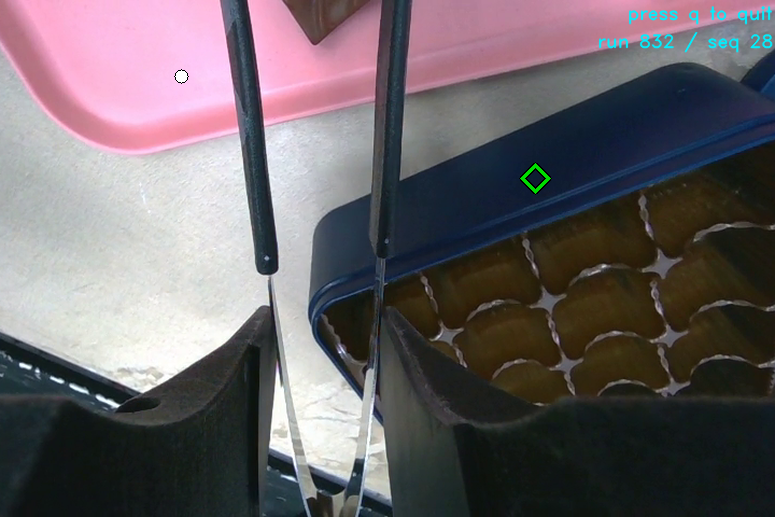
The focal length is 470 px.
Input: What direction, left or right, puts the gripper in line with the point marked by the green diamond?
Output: right
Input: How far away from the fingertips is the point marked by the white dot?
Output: 11.1cm
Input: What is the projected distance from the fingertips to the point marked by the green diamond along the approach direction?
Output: 4.8cm
